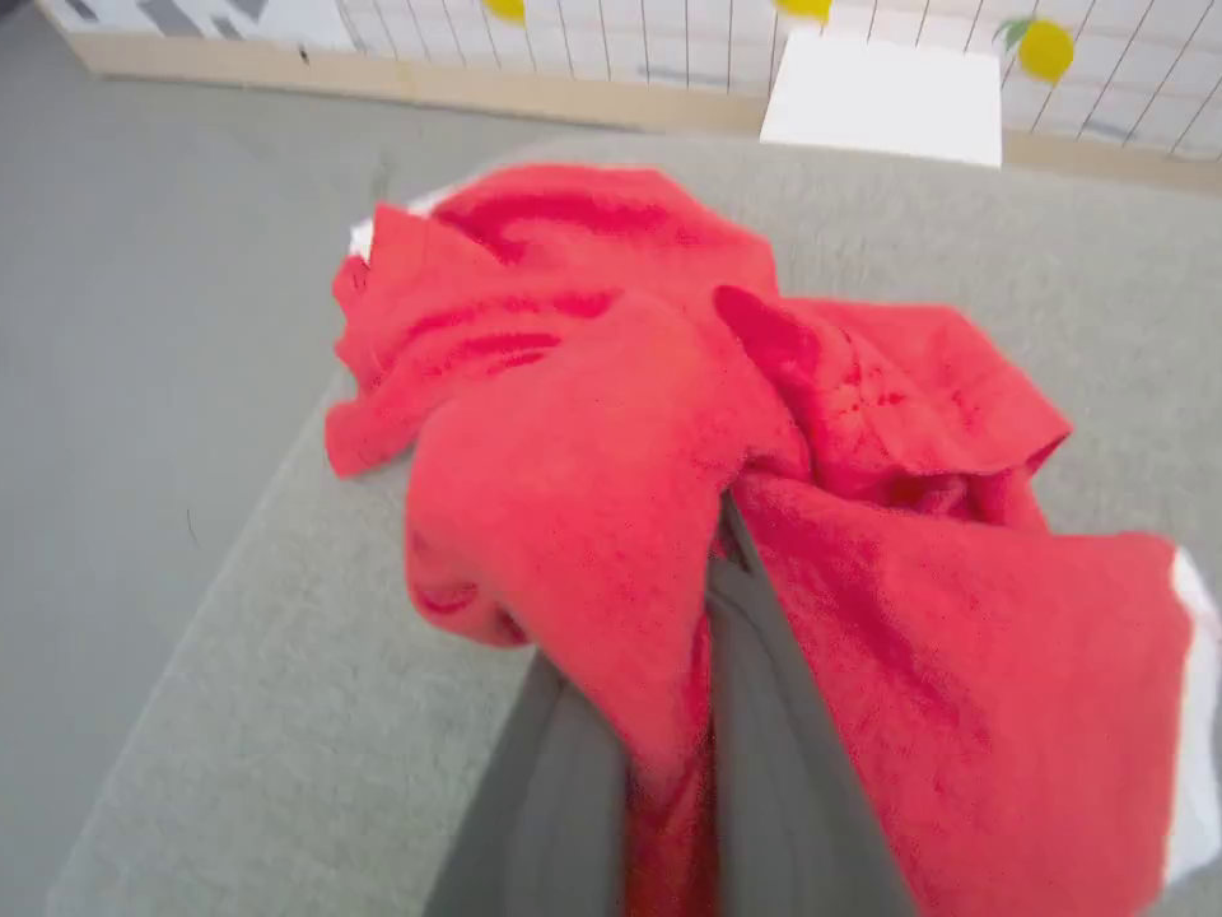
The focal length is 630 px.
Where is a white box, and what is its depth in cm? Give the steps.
Position in the image: (885, 96)
Edge pixels: (776, 79), (1001, 104)
Size in pixels = √((1001 - 776)² + (104 - 79)²) = 226 px
Real size ≈ 22.4 cm
Depth = focal length · real size / size in pixels = 630 · 22.4 / 226 = 62.4 cm
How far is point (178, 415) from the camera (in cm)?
70.5
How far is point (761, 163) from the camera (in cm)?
27.8
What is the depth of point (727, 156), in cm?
28.3
